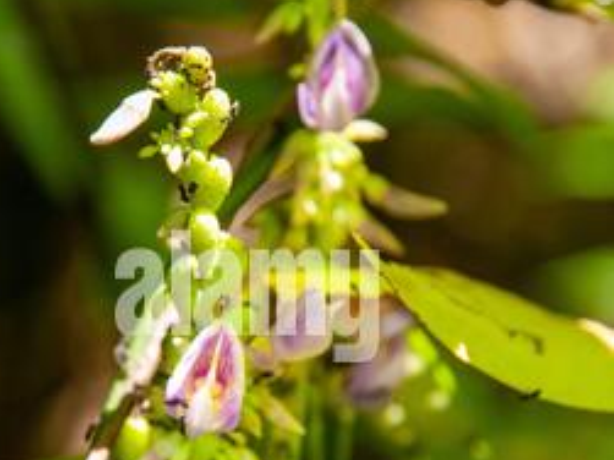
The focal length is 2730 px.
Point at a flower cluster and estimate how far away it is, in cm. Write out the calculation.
Pixel: (182, 133)
Endpoints: (162, 50), (211, 248)
Size in the image = √((211 − 162)² + (248 − 50)²) = 204 px
Physical size ≈ 2.3 cm
Depth = focal length × physical size ÷ size in the image = 2730 × 2.3 ÷ 204 = 30.8 cm
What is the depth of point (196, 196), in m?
0.308
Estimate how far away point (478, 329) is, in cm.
33.2
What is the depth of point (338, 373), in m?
0.371
